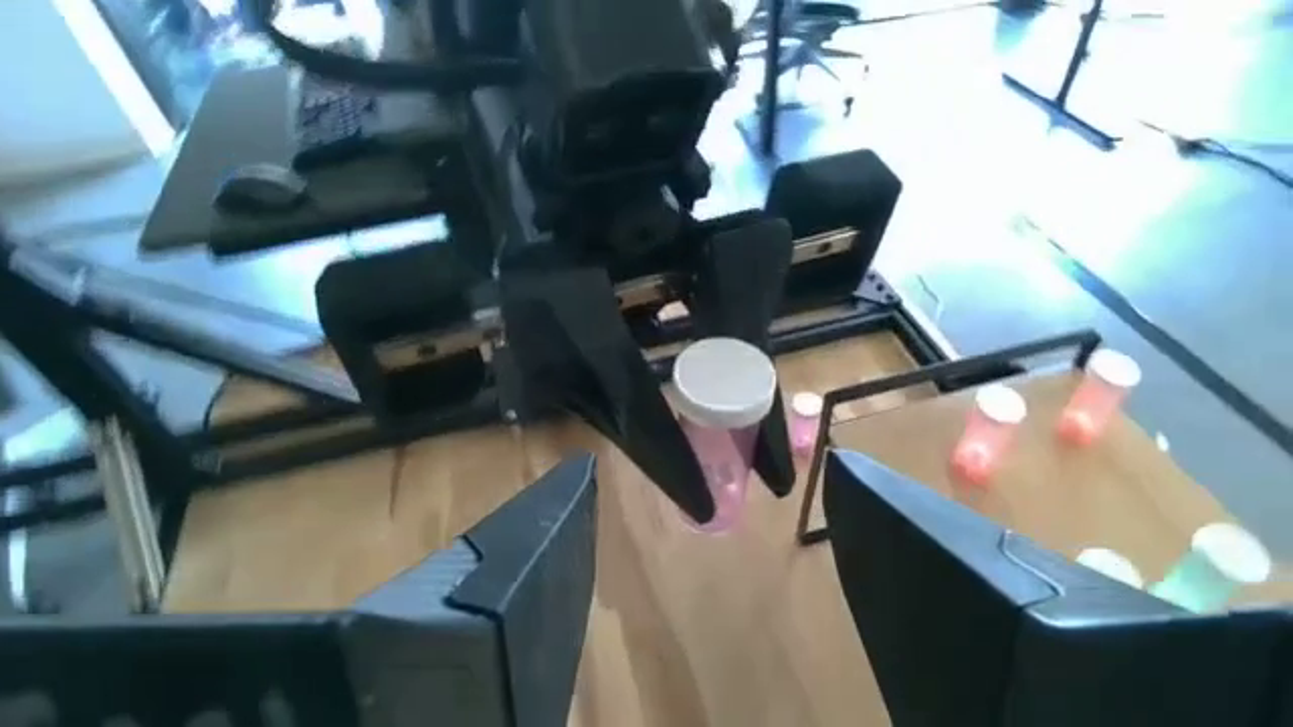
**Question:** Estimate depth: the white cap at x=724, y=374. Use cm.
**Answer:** It's 16.1 cm away.

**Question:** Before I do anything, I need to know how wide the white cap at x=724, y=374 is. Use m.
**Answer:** 0.024 m, roughly.

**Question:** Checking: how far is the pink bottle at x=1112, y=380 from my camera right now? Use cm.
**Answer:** Depth: 37.9 cm.

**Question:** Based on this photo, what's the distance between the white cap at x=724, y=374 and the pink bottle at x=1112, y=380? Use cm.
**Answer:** About 33.0 cm.

